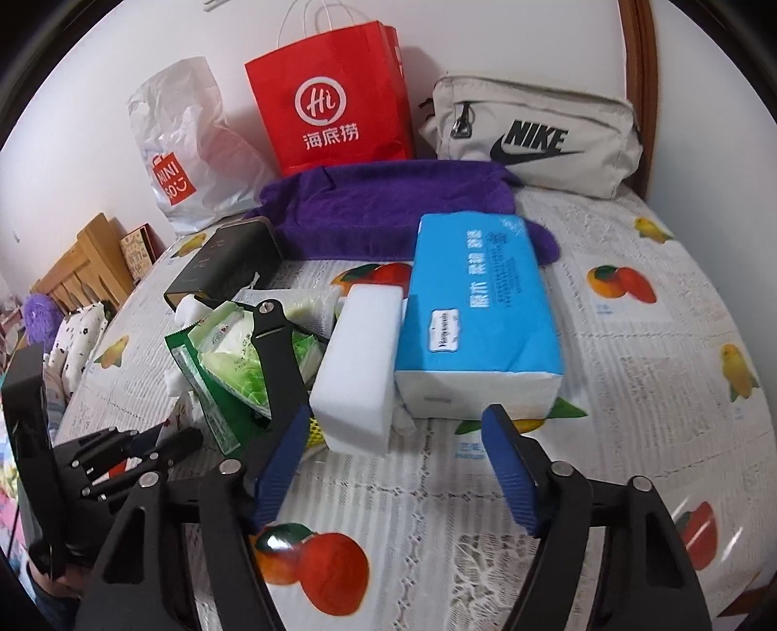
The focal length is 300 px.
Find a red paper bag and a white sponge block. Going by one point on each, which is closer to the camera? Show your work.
Red paper bag: at (330, 95), depth ≈ 34.1 cm
White sponge block: at (352, 397), depth ≈ 11.5 cm
Depths: 11.5 < 34.1
Closer: white sponge block
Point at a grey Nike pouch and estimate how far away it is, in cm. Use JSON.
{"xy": [562, 139], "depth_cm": 30.9}
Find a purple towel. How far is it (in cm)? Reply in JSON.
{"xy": [352, 211], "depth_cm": 37.6}
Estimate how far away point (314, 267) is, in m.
0.31
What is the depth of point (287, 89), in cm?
33.3
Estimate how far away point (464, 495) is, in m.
0.15
